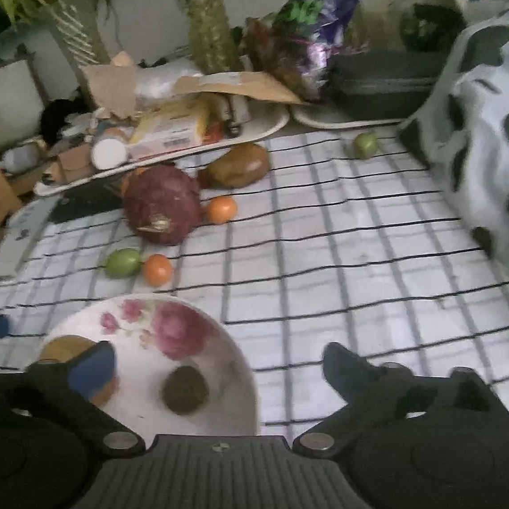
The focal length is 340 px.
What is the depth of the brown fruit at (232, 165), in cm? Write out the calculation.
Real span ~ 4.3 cm
Opposite edges: (226, 152), (243, 187)
Span in pixels = sqrt((243 - 226)**2 + (187 - 152)**2) = 39 px
Depth = focal length * real span / span in pixels = 340 * 4.3 / 39 = 37.5 cm
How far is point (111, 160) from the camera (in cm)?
45.3
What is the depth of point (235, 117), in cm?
45.8
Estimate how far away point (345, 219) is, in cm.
29.0
